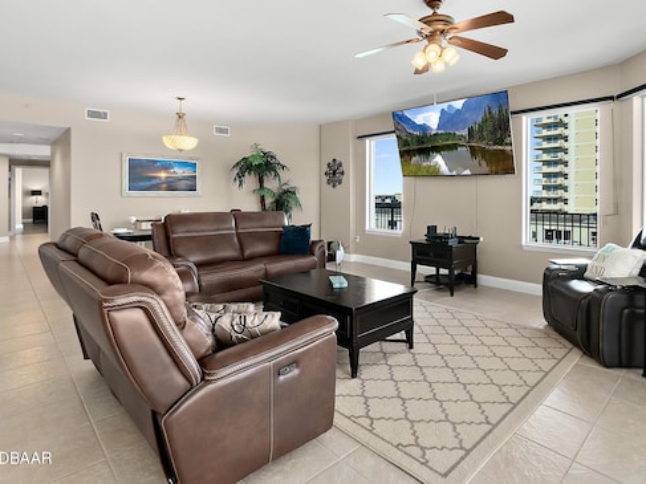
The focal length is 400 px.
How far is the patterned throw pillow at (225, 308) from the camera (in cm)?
197.1
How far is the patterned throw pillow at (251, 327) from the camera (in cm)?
184.7
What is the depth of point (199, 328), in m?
1.73
